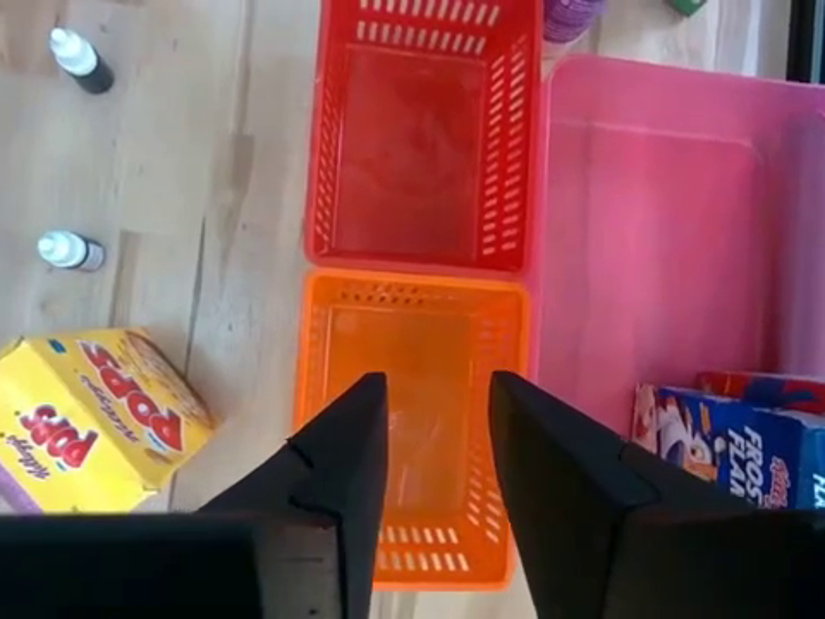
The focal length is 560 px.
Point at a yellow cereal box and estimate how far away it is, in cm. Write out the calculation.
Pixel: (67, 418)
Endpoints: (11, 344), (146, 500)
Size in the image = √((146 − 11)² + (500 − 344)²) = 206 px
Physical size ≈ 7.0 cm
Depth = focal length × physical size ÷ size in the image = 560 × 7.0 ÷ 206 = 19.0 cm
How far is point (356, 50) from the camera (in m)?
0.33
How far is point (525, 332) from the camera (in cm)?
27.7
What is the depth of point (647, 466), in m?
0.07
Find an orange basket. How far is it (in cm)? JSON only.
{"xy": [409, 429], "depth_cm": 32.8}
